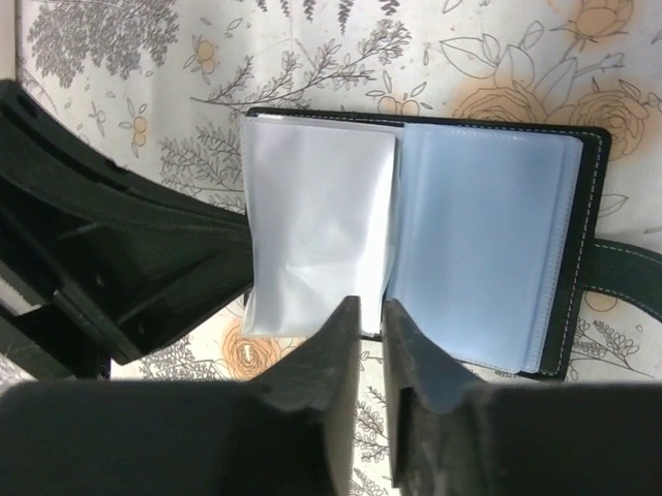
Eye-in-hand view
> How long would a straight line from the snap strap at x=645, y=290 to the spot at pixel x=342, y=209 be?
120 mm.
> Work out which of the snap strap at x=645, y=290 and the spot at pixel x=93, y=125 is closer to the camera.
The snap strap at x=645, y=290.
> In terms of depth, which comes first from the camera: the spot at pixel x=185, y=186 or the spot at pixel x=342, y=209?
The spot at pixel x=342, y=209.
